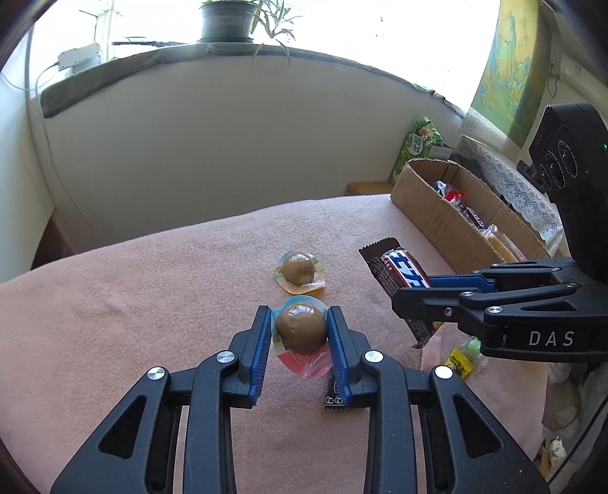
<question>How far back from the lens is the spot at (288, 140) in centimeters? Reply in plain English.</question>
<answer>It's about 59.1 cm away.</answer>
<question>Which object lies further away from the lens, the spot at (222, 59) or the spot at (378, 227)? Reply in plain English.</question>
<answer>My answer is the spot at (222, 59).</answer>
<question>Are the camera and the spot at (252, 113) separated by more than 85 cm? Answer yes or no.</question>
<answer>No.</answer>
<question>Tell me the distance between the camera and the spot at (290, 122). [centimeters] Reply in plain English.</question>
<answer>It's roughly 55.1 cm from the lens.</answer>
